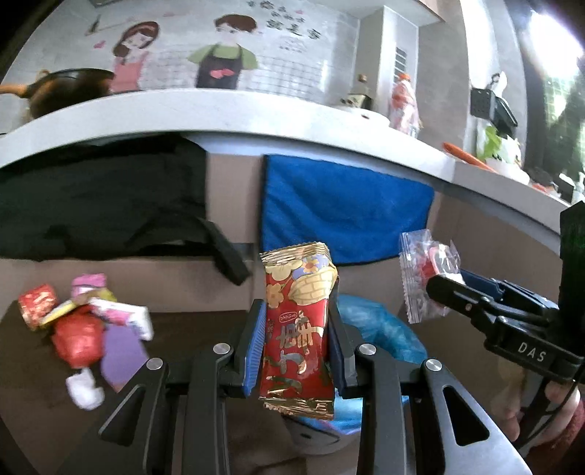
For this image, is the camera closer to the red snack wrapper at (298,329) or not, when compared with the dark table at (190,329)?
yes

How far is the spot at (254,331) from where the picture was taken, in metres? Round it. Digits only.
0.09

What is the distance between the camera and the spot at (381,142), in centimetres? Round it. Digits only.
30

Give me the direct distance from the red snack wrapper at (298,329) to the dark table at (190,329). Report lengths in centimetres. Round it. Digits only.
28

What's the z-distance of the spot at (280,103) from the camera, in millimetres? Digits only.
235

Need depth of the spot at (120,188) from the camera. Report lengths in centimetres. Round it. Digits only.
23

